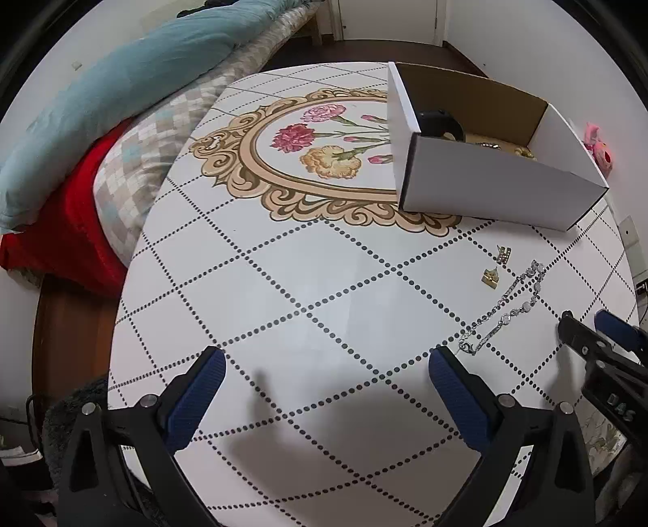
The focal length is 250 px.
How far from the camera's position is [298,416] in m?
0.133

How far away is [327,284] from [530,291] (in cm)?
15.4

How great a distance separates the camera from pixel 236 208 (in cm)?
19.5

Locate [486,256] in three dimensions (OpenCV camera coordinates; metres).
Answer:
(0.117, -0.014, 0.155)

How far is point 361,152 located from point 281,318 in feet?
0.516

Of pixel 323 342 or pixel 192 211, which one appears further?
pixel 192 211

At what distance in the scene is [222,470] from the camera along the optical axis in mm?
121

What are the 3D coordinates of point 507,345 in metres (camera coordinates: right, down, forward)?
(0.122, 0.047, 0.130)

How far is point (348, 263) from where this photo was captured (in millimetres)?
165

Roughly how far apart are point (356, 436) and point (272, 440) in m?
0.052

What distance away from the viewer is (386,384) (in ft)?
0.441

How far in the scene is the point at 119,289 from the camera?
0.352 m

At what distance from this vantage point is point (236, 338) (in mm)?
155

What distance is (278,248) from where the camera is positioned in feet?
0.576

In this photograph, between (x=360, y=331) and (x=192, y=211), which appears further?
(x=192, y=211)

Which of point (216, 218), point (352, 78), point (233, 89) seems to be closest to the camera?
point (216, 218)

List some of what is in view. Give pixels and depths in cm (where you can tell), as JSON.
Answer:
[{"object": "blue duvet", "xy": [121, 73]}, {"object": "table", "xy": [324, 308], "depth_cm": 15.6}, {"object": "black band", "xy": [439, 123]}]

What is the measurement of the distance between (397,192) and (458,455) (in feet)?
0.623
